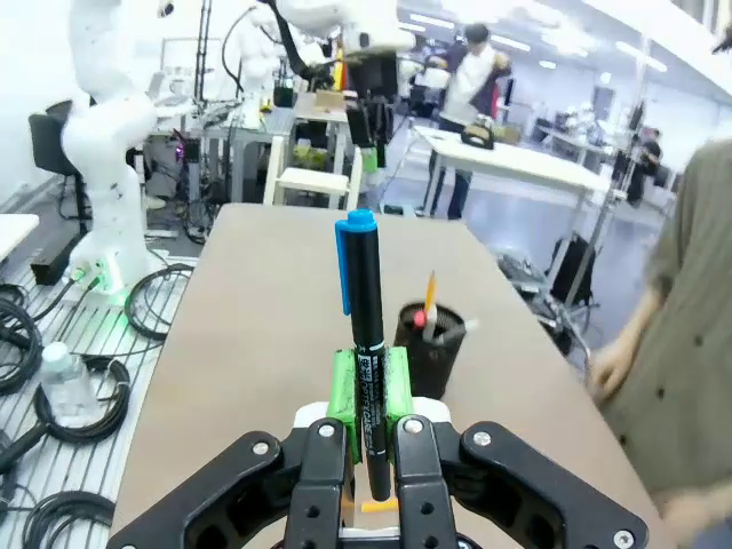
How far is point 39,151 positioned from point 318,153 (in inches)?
84.52

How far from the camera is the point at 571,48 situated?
4.08 metres

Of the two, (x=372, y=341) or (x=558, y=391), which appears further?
(x=558, y=391)

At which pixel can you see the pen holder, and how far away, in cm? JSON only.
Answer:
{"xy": [434, 351], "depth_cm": 44.0}

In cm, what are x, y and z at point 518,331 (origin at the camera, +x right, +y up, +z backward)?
(25.1, -7.6, -65.4)

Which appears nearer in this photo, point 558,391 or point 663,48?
point 558,391

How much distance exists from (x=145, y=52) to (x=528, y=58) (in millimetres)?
4244

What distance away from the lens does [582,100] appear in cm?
436.1

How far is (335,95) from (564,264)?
1.80 meters

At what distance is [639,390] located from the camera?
55.4cm

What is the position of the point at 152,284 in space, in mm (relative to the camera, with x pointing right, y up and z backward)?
(-455, 1, -806)

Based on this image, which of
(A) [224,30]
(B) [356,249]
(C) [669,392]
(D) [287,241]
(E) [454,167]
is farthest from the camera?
(A) [224,30]

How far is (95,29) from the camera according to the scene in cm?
51.1

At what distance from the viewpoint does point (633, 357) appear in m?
0.61

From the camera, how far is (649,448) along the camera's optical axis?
49.9 centimetres

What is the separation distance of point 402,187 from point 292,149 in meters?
1.57

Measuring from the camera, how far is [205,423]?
1.327ft

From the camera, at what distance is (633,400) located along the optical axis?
0.56 m
